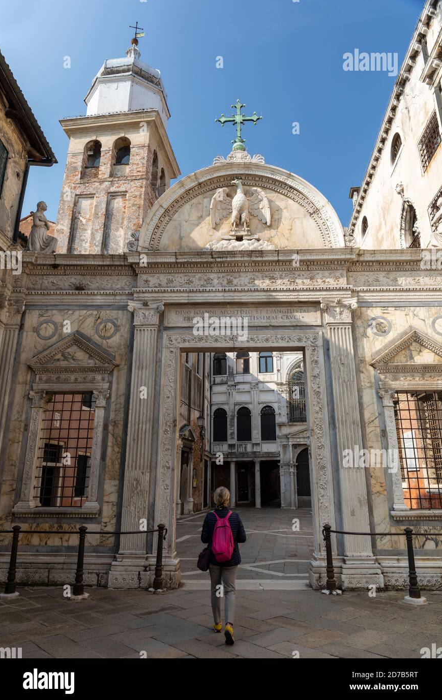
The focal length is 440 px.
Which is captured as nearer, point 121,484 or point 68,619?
point 68,619

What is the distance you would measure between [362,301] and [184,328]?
3952 millimetres

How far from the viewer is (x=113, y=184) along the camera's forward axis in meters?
22.8

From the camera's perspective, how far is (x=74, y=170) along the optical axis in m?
23.6

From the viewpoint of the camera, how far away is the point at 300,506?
3060 cm

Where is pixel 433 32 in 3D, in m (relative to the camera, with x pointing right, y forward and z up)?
(5.94, 12.31, 8.89)

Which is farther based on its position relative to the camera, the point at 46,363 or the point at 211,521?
the point at 46,363

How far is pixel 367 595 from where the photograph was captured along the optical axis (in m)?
7.61

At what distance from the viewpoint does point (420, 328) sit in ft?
31.0

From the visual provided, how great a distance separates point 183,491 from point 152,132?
19386 millimetres

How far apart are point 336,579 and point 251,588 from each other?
1.55 meters

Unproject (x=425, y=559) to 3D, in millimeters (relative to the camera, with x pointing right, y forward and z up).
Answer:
(3831, 8201, -3915)

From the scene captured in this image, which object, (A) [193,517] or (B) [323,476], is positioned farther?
(A) [193,517]

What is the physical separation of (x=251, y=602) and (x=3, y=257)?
8.51 m

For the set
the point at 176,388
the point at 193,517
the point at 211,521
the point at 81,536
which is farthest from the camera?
the point at 193,517

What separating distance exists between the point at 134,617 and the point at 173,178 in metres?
26.9

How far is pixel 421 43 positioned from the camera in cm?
1316

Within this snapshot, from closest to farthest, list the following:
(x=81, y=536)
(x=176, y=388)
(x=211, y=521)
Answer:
(x=211, y=521), (x=81, y=536), (x=176, y=388)

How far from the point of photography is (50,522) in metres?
8.70

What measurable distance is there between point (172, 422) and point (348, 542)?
4076 mm

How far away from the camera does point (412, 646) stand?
509 cm

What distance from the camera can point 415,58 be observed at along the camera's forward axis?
1375 centimetres

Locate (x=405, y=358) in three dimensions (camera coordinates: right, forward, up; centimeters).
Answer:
(391, 932, -18)
